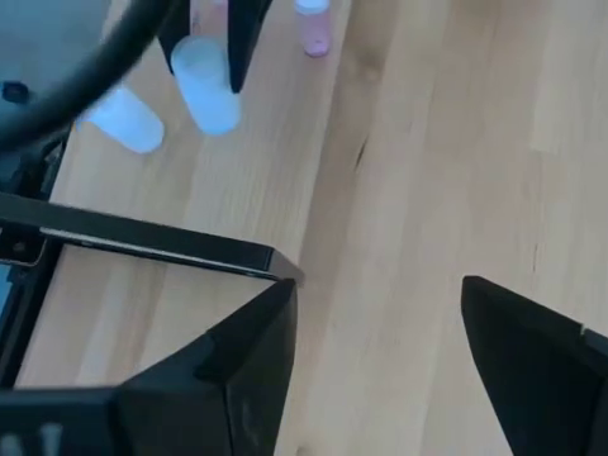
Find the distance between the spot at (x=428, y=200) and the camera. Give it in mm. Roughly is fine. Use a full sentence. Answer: The spot at (x=428, y=200) sits 349mm from the camera.
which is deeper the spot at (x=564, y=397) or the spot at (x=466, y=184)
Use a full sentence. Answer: Between the spot at (x=564, y=397) and the spot at (x=466, y=184), the more distant from the lens is the spot at (x=466, y=184).
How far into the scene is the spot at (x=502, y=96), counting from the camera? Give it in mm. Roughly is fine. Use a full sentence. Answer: The image puts the spot at (x=502, y=96) at a depth of 357mm.
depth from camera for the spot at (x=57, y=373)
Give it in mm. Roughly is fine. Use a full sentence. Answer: In camera coordinates, the spot at (x=57, y=373) has a depth of 355mm.
